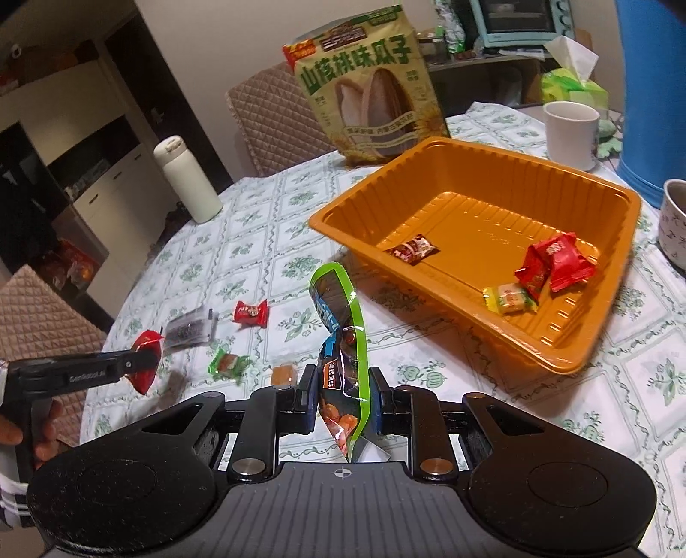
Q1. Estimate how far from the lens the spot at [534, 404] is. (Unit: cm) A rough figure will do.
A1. The spot at [534, 404] sits about 19 cm away.

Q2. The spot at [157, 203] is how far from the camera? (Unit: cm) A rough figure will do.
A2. That's 255 cm.

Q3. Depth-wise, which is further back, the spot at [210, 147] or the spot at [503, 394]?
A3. The spot at [210, 147] is further away.

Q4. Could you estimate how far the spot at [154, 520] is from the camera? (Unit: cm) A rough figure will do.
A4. I'd estimate 4 cm.

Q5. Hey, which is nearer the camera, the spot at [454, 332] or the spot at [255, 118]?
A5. Should be the spot at [454, 332].

